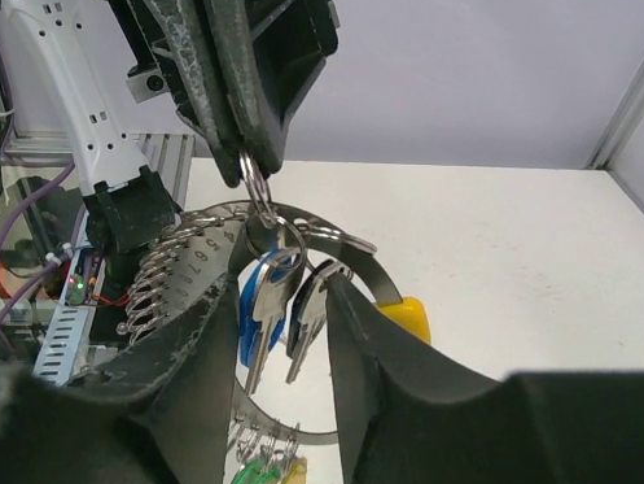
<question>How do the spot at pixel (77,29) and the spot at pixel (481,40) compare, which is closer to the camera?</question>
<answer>spot at pixel (77,29)</answer>
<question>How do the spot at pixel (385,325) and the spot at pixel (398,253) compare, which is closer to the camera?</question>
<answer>spot at pixel (385,325)</answer>
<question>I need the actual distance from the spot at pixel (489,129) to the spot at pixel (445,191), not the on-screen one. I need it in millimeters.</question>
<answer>172</answer>
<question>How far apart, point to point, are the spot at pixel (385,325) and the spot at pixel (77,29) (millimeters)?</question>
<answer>469</answer>
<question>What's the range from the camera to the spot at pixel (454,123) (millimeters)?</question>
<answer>858</answer>
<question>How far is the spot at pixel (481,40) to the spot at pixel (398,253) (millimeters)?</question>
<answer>355</answer>
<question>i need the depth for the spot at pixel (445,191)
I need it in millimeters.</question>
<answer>788</answer>
